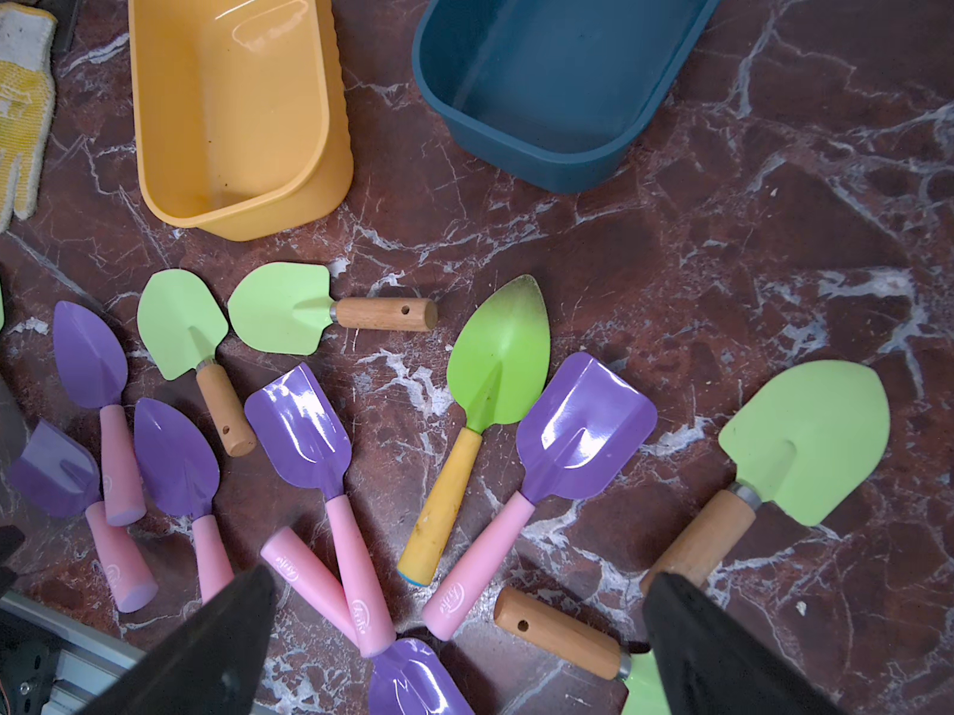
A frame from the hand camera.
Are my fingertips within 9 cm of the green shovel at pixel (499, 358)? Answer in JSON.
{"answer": false}
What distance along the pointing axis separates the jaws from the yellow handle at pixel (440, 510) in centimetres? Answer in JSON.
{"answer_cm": 14.0}
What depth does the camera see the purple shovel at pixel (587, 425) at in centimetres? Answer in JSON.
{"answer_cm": 27.4}
